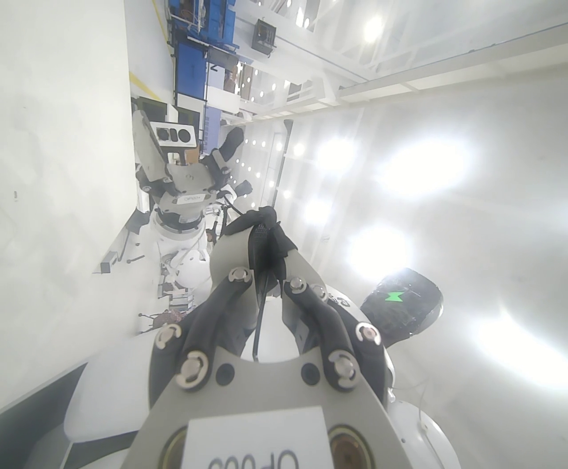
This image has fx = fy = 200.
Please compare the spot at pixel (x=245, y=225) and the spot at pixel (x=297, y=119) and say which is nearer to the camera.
the spot at pixel (x=245, y=225)
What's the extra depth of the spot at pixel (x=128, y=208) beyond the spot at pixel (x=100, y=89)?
0.21 m
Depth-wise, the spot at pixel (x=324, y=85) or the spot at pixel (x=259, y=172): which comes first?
the spot at pixel (x=324, y=85)
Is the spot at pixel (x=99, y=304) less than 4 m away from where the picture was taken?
yes
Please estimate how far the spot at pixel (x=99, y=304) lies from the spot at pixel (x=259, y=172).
6.14 m
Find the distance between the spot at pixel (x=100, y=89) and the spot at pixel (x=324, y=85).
5.52 m
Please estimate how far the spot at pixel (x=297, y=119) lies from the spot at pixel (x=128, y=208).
6.50 m
